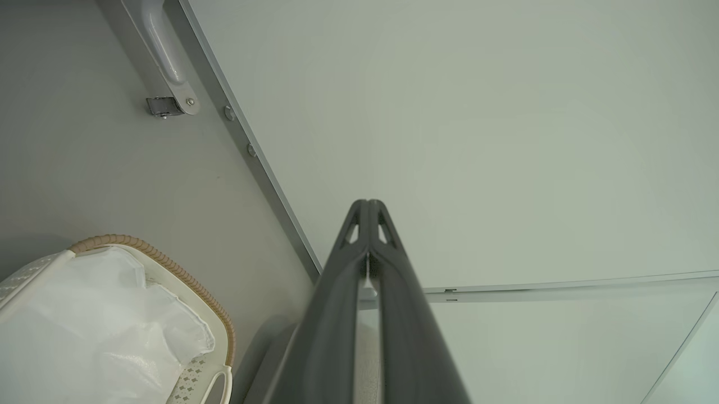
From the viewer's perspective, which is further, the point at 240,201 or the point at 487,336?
the point at 487,336

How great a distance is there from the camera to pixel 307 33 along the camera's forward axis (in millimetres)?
509

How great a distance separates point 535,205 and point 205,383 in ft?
2.398

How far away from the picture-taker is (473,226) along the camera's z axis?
0.694 m

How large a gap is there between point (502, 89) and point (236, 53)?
1.714 ft

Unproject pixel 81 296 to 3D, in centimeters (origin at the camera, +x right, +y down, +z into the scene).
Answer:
(-33.4, 12.3, 31.3)

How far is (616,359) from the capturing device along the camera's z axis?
0.890 meters

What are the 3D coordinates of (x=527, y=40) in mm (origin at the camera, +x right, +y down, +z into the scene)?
(281, -259, 450)

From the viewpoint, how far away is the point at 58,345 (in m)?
0.292

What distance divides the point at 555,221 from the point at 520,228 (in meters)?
0.077

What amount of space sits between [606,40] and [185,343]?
0.826 m

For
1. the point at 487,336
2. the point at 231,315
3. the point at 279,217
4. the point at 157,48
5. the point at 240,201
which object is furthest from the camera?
the point at 487,336

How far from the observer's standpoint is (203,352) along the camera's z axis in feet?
1.407

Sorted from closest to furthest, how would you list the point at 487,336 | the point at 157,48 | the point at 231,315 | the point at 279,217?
the point at 157,48
the point at 231,315
the point at 279,217
the point at 487,336

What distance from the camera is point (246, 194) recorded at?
71.4cm

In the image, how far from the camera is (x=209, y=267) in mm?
574

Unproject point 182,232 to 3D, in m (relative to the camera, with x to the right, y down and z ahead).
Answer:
(-0.344, 0.073, 0.526)

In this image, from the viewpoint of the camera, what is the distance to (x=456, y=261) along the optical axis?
2.525 ft

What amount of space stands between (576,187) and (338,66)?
561 mm

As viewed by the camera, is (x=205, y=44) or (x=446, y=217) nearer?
(x=205, y=44)

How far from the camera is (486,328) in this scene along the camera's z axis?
0.911 metres

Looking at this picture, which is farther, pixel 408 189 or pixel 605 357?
pixel 605 357

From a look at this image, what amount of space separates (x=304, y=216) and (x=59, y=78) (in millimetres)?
538
